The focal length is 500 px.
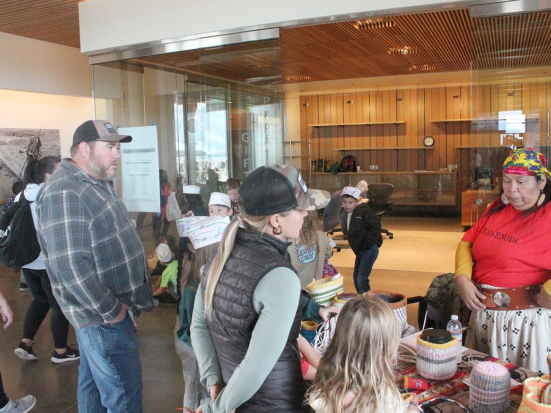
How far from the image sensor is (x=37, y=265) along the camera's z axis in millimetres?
4139

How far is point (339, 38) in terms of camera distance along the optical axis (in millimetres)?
5874

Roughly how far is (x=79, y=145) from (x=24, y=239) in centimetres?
174

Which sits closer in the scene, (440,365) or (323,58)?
(440,365)

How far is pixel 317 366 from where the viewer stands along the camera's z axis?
205 cm

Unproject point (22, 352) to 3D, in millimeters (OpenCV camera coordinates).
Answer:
(-2154, 1244, 4303)

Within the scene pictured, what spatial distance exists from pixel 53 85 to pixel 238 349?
21.6 ft

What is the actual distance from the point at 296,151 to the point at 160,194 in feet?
32.2

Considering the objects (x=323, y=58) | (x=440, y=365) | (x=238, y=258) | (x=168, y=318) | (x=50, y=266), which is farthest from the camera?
(x=323, y=58)

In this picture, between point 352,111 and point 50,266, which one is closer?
point 50,266

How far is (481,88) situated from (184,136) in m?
2.76

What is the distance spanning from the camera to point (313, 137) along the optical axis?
14.5 m

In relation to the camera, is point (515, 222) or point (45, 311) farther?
point (45, 311)

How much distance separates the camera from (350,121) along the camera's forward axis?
45.9 ft

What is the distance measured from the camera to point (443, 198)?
12315 millimetres

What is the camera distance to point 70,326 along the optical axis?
206 inches

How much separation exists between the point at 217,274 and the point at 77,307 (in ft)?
3.80

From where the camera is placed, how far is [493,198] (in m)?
4.32

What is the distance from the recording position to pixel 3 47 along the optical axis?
6369 millimetres

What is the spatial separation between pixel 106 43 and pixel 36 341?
2.94m

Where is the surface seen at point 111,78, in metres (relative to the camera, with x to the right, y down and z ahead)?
(-1.64, -1.27, 5.02)

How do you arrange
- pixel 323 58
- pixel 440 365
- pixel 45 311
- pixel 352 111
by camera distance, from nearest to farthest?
pixel 440 365 < pixel 45 311 < pixel 323 58 < pixel 352 111

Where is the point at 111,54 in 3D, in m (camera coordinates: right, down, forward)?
(-1.60, -1.48, 4.91)
